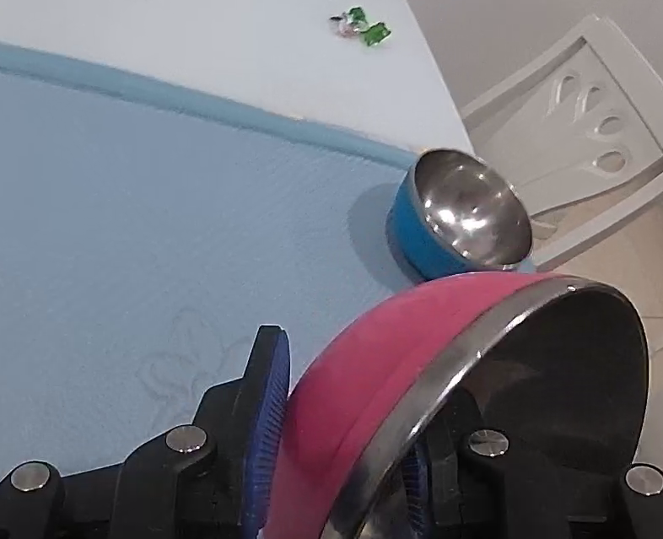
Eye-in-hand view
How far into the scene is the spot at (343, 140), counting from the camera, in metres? 0.452 m
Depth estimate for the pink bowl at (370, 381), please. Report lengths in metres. 0.096 m
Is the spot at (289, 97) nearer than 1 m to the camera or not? Yes
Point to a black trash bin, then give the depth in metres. I can't spot any black trash bin.
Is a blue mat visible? Yes
